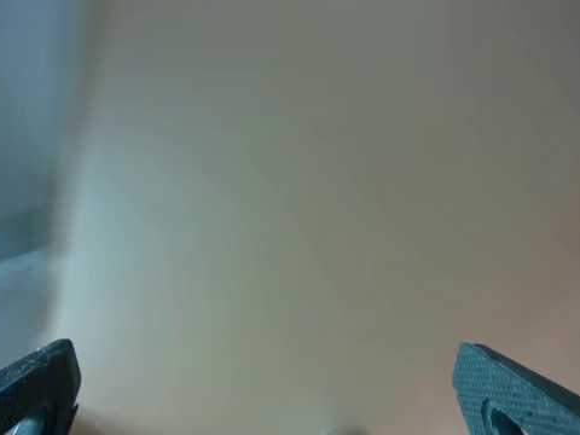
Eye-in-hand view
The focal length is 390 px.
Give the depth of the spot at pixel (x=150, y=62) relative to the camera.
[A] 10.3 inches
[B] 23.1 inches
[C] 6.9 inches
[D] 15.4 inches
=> B
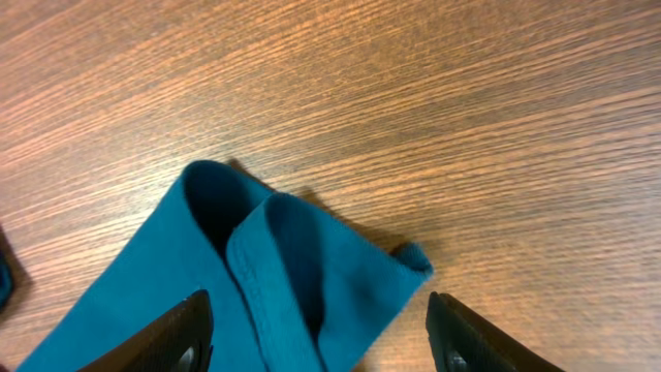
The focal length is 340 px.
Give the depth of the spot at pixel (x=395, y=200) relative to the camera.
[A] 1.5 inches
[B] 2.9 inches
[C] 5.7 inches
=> C
